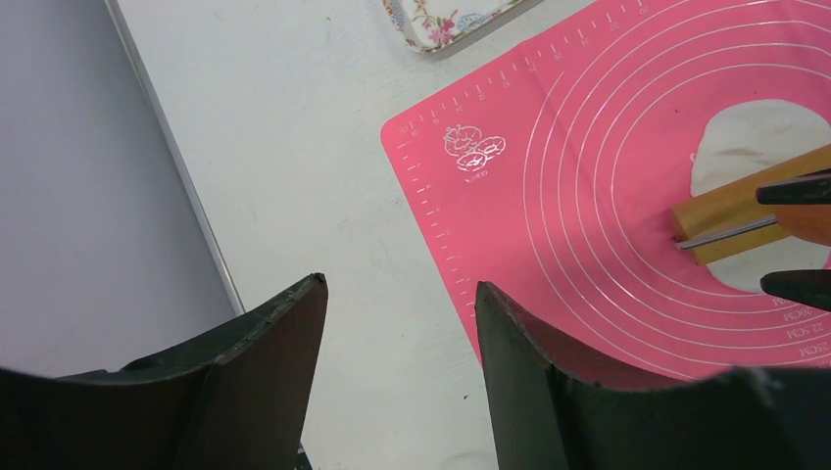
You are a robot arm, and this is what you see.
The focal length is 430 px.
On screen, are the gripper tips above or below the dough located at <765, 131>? below
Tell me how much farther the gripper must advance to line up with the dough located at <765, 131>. 0.138 m
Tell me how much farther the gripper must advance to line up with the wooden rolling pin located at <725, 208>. 0.093 m
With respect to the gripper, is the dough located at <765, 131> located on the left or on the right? right
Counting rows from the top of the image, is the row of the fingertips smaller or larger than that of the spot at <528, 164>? larger
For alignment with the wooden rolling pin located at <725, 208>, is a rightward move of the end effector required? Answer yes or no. yes
